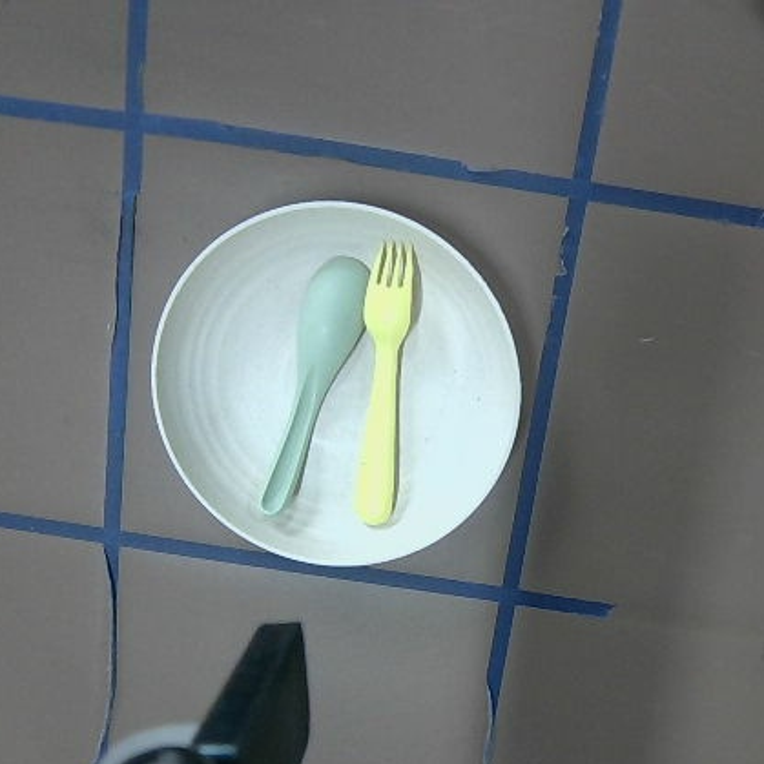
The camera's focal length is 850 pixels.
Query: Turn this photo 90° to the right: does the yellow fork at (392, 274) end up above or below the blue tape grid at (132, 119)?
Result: Below.
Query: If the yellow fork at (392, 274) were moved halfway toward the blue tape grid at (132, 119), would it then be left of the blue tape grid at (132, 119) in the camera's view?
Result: No.
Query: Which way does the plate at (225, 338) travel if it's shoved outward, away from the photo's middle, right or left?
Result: Left.
